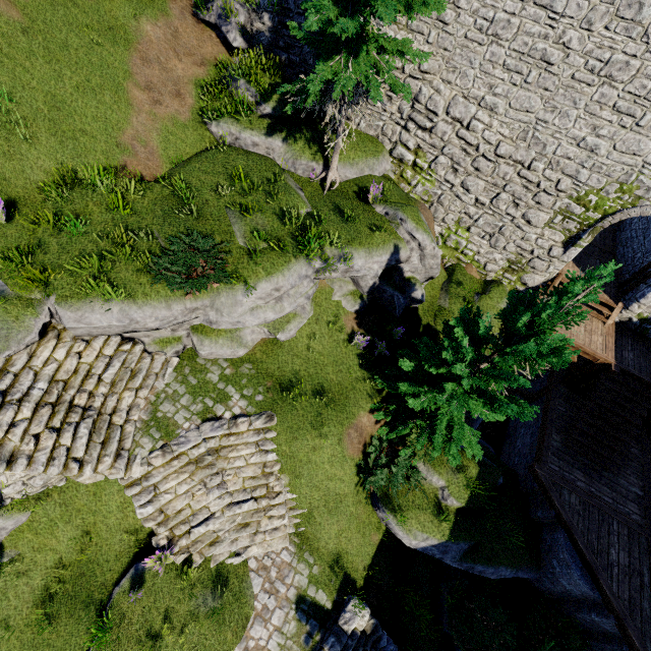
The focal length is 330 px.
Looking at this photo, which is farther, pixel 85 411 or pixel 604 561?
pixel 604 561

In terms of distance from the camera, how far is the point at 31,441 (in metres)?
7.75

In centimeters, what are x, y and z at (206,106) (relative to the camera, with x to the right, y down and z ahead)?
(-458, -847, 1257)

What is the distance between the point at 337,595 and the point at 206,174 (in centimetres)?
1413

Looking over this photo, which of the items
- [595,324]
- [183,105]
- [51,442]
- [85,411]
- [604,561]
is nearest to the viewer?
[51,442]

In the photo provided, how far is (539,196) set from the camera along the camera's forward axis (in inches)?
475

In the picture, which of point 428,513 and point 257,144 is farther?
point 257,144

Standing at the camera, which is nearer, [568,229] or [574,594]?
[574,594]

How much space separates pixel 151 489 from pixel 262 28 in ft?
53.7

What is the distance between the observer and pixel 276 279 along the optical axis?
9.57 m

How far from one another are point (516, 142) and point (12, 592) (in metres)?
20.0

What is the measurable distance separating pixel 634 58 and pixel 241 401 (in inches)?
585

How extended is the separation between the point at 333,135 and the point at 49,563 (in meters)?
16.0

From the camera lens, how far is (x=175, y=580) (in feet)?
28.6

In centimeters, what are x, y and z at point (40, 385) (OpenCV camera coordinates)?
(-733, 153, 837)

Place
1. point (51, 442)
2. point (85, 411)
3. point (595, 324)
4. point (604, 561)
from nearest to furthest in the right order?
point (51, 442)
point (85, 411)
point (604, 561)
point (595, 324)

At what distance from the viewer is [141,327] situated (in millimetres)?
9078

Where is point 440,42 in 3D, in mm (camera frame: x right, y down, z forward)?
(3852, -9451, 10859)

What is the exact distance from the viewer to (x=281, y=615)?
898 cm

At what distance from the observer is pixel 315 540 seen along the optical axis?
33.0ft

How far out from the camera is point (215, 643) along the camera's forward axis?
8391 millimetres

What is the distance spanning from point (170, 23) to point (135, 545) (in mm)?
17973

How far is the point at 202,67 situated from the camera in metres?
12.9
